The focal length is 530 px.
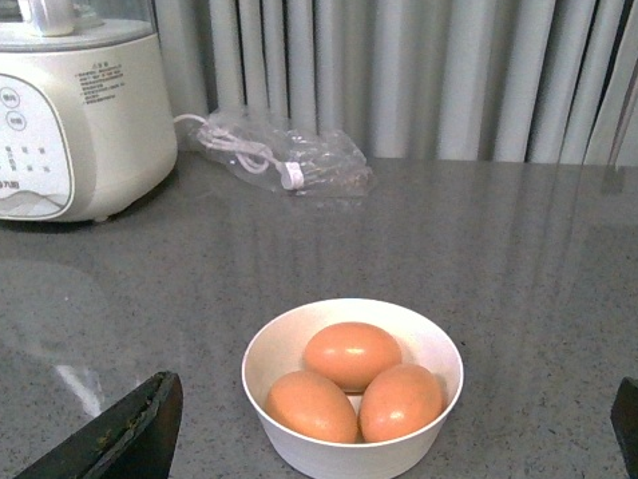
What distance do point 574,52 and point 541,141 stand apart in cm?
11.8

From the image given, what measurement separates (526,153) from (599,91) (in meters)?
0.118

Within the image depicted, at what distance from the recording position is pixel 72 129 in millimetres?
481

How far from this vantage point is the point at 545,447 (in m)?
0.286

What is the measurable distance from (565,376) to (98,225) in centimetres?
46.3

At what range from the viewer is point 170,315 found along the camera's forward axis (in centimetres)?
41.3

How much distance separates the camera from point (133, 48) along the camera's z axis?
527 mm

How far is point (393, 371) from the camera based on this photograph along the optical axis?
279 mm

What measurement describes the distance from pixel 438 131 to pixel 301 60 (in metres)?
0.211

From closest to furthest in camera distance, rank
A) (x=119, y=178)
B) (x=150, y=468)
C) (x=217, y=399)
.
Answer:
(x=150, y=468)
(x=217, y=399)
(x=119, y=178)

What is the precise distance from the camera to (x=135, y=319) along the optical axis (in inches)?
16.14

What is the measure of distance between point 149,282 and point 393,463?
0.919 feet

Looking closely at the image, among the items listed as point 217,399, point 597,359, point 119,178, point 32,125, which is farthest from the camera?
point 119,178

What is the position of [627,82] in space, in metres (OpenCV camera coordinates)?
(0.408, -0.207, 0.691)

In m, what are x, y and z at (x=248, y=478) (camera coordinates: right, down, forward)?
(-0.037, 0.126, 0.274)

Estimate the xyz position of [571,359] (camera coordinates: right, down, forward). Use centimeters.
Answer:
(17.4, 8.2, 35.3)

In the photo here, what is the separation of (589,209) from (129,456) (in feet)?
1.995

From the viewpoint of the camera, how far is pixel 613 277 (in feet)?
1.480

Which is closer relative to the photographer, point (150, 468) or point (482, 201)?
point (150, 468)

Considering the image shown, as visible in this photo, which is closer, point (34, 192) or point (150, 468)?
point (150, 468)

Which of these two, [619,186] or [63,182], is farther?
[619,186]

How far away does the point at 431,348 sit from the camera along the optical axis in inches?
12.10

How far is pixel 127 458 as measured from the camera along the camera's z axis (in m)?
0.079
